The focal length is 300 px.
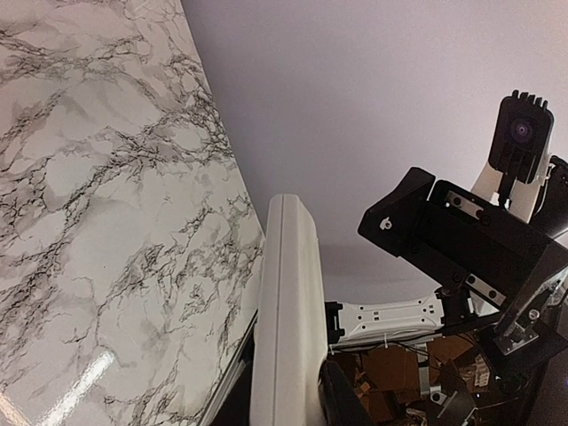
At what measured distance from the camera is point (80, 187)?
0.26 metres

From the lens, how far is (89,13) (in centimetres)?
27.5

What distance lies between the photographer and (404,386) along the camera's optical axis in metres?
2.29

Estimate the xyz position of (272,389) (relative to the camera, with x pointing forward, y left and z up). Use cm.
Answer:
(6.4, 0.4, -4.1)

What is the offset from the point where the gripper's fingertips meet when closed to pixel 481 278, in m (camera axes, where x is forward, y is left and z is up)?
(0.088, -0.135, 0.011)

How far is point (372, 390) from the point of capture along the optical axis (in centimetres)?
233.6

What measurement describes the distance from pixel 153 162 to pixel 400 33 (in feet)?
1.70

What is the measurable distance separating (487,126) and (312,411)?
66.5 centimetres

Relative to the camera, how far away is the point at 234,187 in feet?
1.93

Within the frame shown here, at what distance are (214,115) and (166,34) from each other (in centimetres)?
19.4

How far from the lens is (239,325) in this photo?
483 mm

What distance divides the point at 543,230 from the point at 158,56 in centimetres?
56.2

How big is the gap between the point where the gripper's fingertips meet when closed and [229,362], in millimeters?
387

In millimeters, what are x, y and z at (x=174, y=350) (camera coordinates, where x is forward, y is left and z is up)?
(330, 143, -163)

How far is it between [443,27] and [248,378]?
0.67 meters

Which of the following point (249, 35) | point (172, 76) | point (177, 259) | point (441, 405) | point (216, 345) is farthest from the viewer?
point (441, 405)

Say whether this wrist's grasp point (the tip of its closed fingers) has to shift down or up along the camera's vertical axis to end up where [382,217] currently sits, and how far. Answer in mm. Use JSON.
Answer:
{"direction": "up", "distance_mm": 54}

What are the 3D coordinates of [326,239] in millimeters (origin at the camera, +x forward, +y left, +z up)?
(693, -85, -46)

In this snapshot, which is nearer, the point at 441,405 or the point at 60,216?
the point at 60,216

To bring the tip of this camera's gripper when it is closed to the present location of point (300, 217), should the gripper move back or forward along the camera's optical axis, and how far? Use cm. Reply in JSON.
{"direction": "forward", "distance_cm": 3.1}

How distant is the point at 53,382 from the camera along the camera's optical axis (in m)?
0.17

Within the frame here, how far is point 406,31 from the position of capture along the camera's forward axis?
1.610ft

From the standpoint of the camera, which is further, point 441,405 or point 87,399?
point 441,405

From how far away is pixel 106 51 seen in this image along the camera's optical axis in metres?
0.31

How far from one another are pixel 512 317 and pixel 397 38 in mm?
581

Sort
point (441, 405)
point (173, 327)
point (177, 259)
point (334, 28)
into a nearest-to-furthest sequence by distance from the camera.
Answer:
point (173, 327) → point (177, 259) → point (334, 28) → point (441, 405)

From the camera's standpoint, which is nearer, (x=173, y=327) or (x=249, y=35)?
(x=173, y=327)
